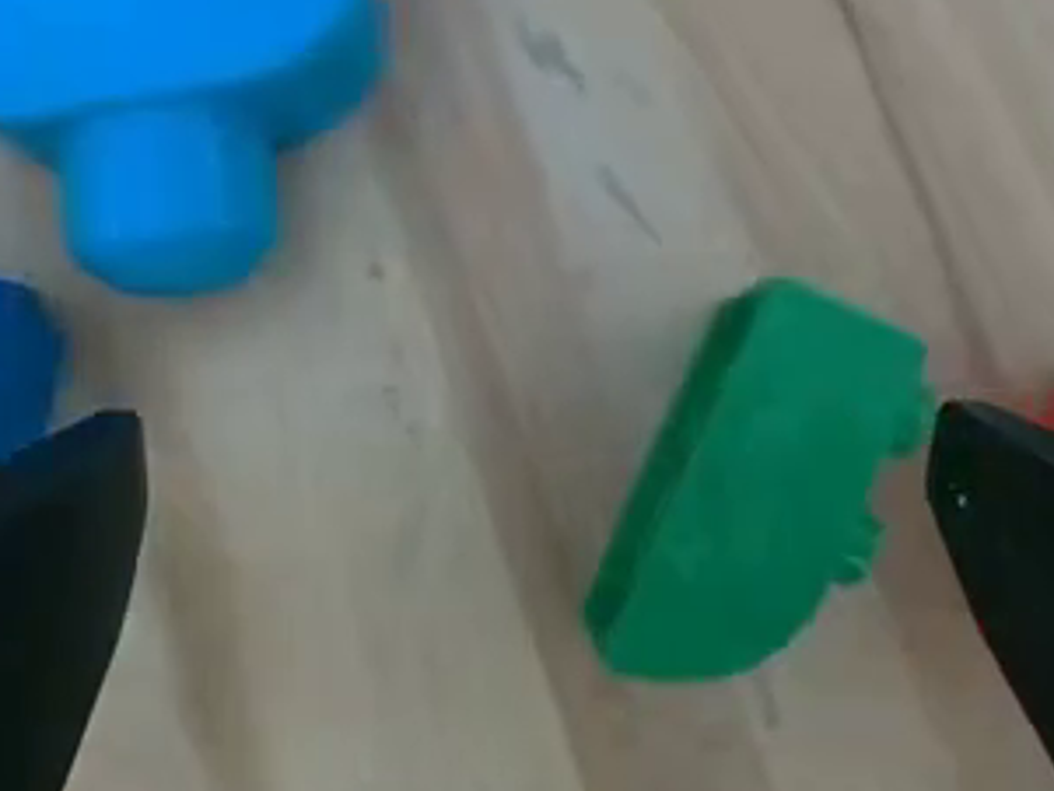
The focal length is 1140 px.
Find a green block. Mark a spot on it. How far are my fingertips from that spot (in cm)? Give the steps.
Where the fingertips would meet: pixel (530, 444), depth ≈ 11.0 cm
Green block: pixel (803, 404), depth ≈ 12.4 cm
Ahead = object depth - fingertip depth = 12.4 - 11.0 = 1.4 cm
Right of the fingertips ≈ 3.1 cm
Down from the fingertips ≈ -0.2 cm
Straight-line distance = √(ahead² + right² + down²) = √(1.4² + 3.1² + (-0.2)²) = 3.4 cm
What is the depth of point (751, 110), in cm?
16.2
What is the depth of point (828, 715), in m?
0.147
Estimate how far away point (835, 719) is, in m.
0.147
